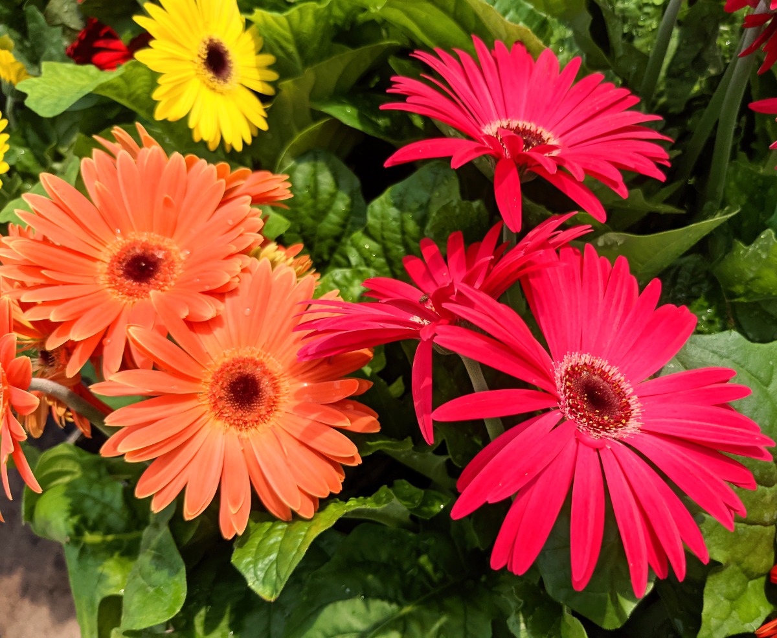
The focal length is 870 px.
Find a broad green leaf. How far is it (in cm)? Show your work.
Position in the image: (298, 535)
Opposite edges: (236, 566), (438, 496)
Span in pixels = sqrt((438 - 236)^2 + (566 - 496)^2) = 214 px
Actual span: about 7.1 cm
Distance = focal length * actual span / span in pixels = 870 * 7.1 / 214 = 28.9 cm
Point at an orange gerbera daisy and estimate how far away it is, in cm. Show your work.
Position in the image: (241, 407)
Opposite edges: (106, 455), (368, 350)
Span in pixels = sqrt((368 - 106)^2 + (455 - 350)^2) = 282 px
Actual span: about 9.1 cm
Distance = focal length * actual span / span in pixels = 870 * 9.1 / 282 = 28.1 cm
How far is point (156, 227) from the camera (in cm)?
29.4
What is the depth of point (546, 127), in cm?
31.4
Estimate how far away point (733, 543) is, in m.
0.290
